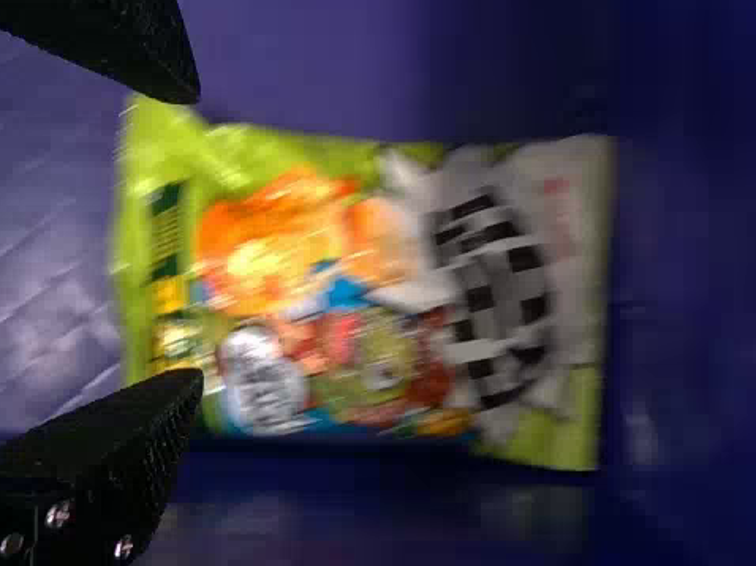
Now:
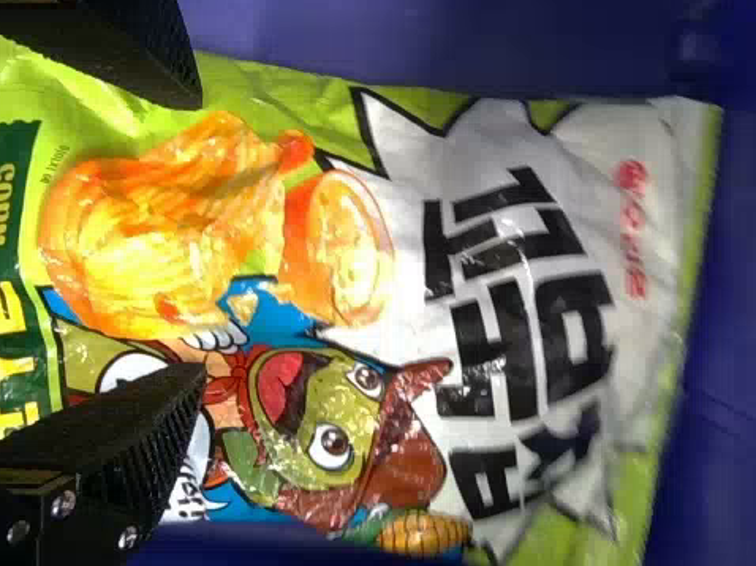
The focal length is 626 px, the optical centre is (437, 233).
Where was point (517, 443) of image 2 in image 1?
[498, 355]
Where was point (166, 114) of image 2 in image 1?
[264, 169]
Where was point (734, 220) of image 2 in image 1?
[626, 207]
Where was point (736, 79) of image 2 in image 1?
[619, 119]
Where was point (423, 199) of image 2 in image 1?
[429, 210]
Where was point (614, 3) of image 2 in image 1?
[539, 79]
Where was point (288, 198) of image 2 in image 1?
[345, 214]
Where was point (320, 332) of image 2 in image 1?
[370, 293]
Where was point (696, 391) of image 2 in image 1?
[617, 321]
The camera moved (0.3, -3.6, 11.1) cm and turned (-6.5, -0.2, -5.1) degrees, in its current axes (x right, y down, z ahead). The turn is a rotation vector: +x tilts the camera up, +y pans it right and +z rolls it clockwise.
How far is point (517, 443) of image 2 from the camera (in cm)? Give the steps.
Match in image 1: (498, 355)
Lens distortion: small
Without the rotation = (498, 355) rotated by (6.5, 0.2, 5.1) degrees = (491, 288)
Disparity in y = 288 - 443 = -155 px
Pixels from centre = 288 - 233 = 55 px
Depth = (focal length × move down - pixels from centre × move ahead) / disparity = (626 × (-3.6) - 55 × 11.1) / (-155) = (-2253.6 - 610.5) / (-155) = -2864.1 / (-155) = 18.5 cm
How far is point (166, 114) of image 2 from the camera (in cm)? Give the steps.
Match in image 1: (264, 169)
Lens distortion: small
Without the rotation = (264, 169) rotated by (6.5, 0.2, 5.1) degrees = (273, 81)
Disparity in x = 273 - 166 = 107 px
Pixels from centre = 273 - 437 = -164 px
Depth = (focal length × move right - pixels from centre × move ahead) / disparity = (626 × 0.3 - (-164) × 11.1) / 107 = (187.8 - (-1820.4)) / 107 = 2008.2 / 107 = 18.8 cm
